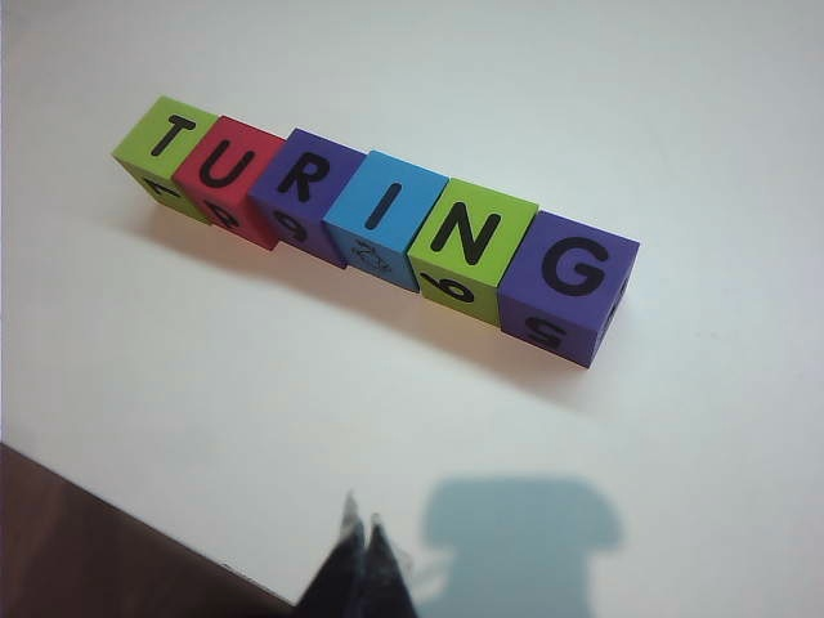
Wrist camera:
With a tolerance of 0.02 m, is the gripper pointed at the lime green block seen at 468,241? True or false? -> false
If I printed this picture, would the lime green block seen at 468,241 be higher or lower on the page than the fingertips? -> higher
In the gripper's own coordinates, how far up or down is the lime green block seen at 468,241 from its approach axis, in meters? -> down by 0.042 m
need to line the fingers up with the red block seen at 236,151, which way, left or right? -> left
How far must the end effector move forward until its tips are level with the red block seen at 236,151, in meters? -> 0.276 m
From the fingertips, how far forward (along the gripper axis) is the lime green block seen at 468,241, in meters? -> 0.204 m
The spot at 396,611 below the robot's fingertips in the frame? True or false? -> true
